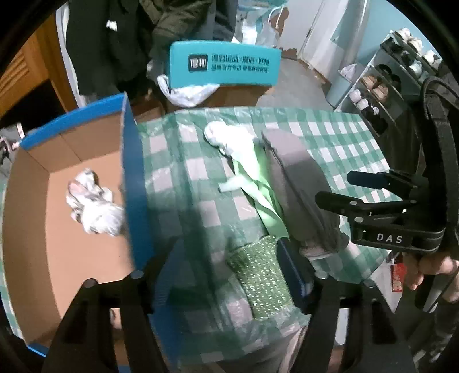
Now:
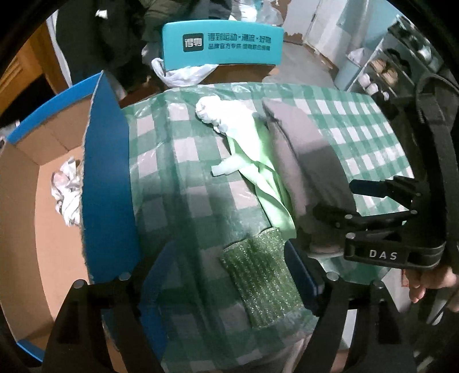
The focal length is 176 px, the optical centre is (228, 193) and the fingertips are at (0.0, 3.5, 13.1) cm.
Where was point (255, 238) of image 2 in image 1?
[255, 243]
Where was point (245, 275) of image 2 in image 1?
[248, 273]
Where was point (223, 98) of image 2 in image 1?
[228, 123]
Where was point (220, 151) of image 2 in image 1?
[226, 171]
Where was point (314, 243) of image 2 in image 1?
[303, 248]
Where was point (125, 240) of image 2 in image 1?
[142, 247]
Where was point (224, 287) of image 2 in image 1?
[231, 285]
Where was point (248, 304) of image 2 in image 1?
[251, 298]
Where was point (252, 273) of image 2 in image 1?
[254, 272]
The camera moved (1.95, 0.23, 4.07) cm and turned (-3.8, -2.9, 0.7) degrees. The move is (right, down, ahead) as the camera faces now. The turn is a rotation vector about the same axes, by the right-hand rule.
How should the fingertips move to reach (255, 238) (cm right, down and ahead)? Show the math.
Same point in image 1: (255, 243)
Lens distortion: small
Without the rotation = (255, 243) rotated by (3.8, 2.9, -0.7) degrees = (264, 231)
Shift in x = 264 - 255 = 9 px, too small to triangulate
Depth by eye: about 19.1 cm
Right of the camera = (x - centre x) * depth / focal length = (255 - 228) * 19.1 / 176 = 2.9 cm
Down from the camera = (y - centre y) * depth / focal length = (238 - 193) * 19.1 / 176 = 4.9 cm
Offset = (right, down, depth) - fingertips = (2.9, 4.9, 19.1) - (0.0, 3.5, 13.1) = (2.9, 1.4, 6.0) cm
If I closed now, would that point be between the fingertips? no
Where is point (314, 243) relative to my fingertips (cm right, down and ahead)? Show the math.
Same point in image 1: (303, 248)
Lens distortion: too large to triangulate
Depth by eye: about 17.4 cm
Right of the camera: about 9.6 cm
Down from the camera: about 5.6 cm
Offset = (right, down, depth) - fingertips = (9.6, 5.6, 17.4) - (0.0, 3.5, 13.1) = (9.6, 2.1, 4.3) cm
If I closed now, would that point be between the fingertips? no
